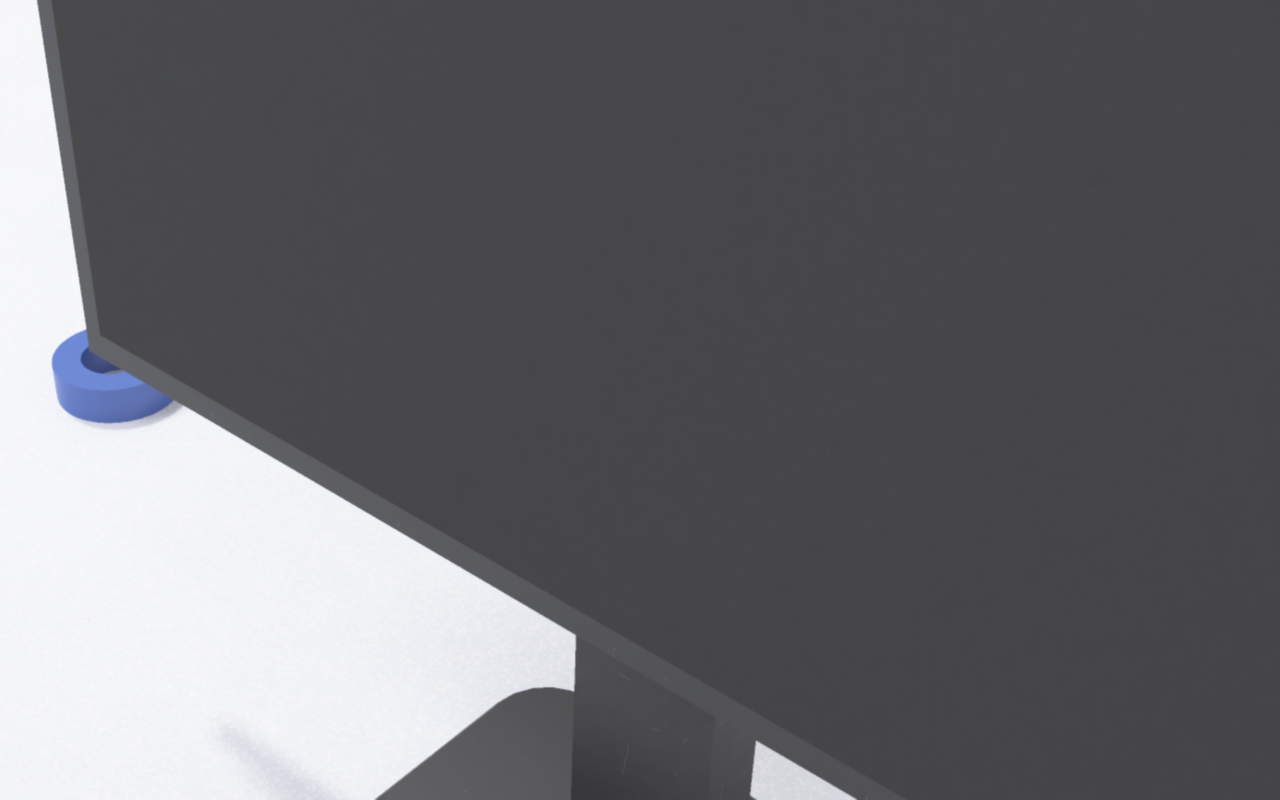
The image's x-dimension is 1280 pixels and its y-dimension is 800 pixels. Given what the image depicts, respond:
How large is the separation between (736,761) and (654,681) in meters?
0.041

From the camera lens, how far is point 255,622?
0.783 meters

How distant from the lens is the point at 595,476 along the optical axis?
53.7 cm

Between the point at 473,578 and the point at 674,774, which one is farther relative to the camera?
the point at 473,578

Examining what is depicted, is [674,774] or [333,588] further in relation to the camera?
[333,588]

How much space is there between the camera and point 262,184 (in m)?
0.578

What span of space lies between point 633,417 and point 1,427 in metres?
0.477

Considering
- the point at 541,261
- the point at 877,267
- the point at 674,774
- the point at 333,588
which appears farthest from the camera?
the point at 333,588

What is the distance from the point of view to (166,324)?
0.650 m

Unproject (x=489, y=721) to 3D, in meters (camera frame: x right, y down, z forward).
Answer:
(-0.058, 0.124, 0.727)

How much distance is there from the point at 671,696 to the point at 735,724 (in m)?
0.035

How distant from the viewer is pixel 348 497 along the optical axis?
2.050 ft

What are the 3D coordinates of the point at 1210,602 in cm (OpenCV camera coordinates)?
(12.7, 4.5, 41.9)

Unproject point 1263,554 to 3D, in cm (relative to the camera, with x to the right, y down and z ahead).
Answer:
(13.4, 3.3, 40.4)

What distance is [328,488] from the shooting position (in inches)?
24.81

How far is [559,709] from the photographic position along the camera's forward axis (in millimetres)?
734

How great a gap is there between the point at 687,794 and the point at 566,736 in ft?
0.450

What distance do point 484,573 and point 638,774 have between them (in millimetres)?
82

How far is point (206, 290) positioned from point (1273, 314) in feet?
1.203

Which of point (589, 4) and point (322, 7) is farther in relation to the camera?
point (322, 7)

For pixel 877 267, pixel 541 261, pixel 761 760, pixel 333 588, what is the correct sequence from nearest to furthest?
pixel 877 267
pixel 541 261
pixel 761 760
pixel 333 588

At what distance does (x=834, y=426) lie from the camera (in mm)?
469

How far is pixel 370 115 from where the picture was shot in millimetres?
531
